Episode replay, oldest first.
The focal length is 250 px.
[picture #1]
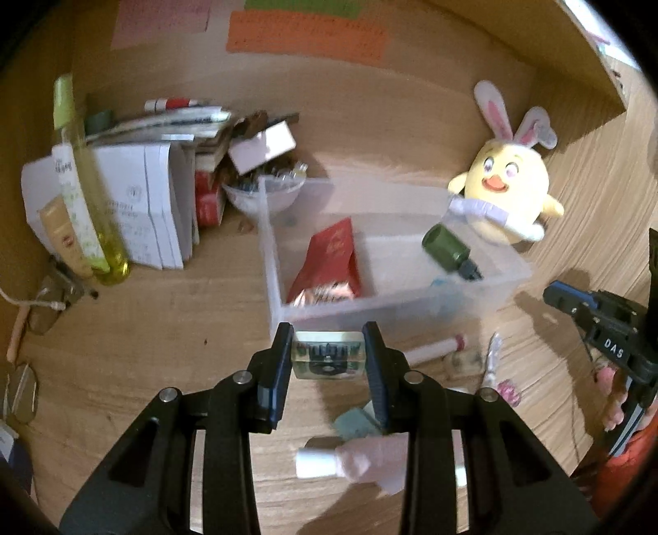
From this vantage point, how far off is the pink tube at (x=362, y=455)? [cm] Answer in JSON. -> {"estimate_cm": 12.4}
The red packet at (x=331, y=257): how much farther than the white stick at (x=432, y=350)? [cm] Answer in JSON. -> {"estimate_cm": 4.2}
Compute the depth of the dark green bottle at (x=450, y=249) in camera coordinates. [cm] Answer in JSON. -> {"estimate_cm": 27.4}
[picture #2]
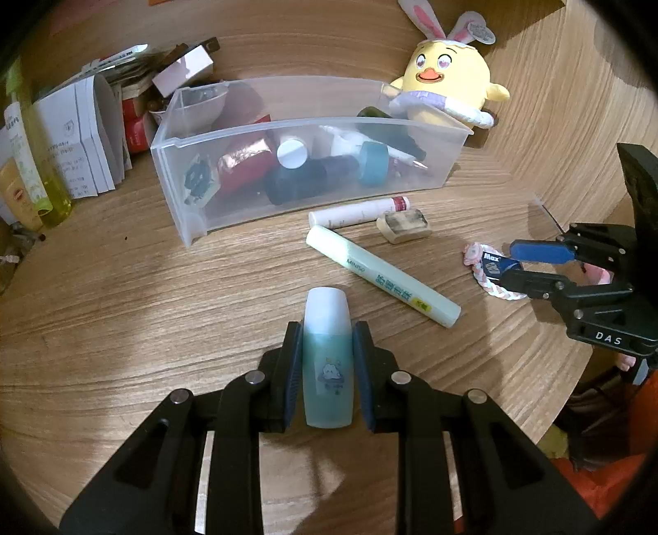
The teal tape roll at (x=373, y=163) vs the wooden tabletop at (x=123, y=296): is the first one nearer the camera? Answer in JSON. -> {"estimate": false}
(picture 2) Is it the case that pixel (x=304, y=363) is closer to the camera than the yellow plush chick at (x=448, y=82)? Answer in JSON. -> {"estimate": true}
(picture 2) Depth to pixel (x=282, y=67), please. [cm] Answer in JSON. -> {"estimate_cm": 29.4}
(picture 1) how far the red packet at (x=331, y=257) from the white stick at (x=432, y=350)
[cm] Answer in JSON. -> {"estimate_cm": 12.7}
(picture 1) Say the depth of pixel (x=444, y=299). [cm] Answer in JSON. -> {"estimate_cm": 17.5}
